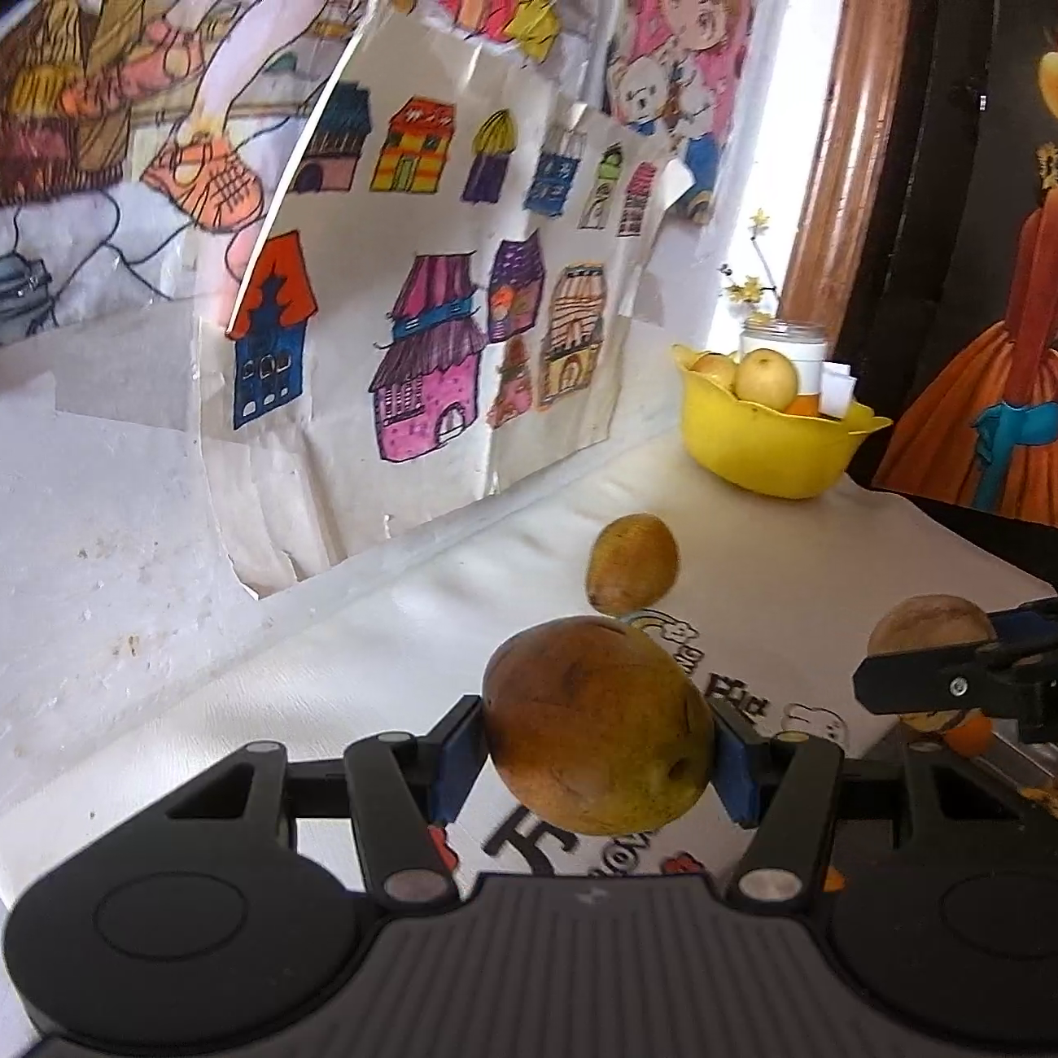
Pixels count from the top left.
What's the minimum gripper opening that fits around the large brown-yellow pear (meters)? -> Roughly 0.050 meters
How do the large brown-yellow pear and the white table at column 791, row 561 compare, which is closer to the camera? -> The large brown-yellow pear
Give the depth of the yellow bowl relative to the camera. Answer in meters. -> Roughly 0.500 meters
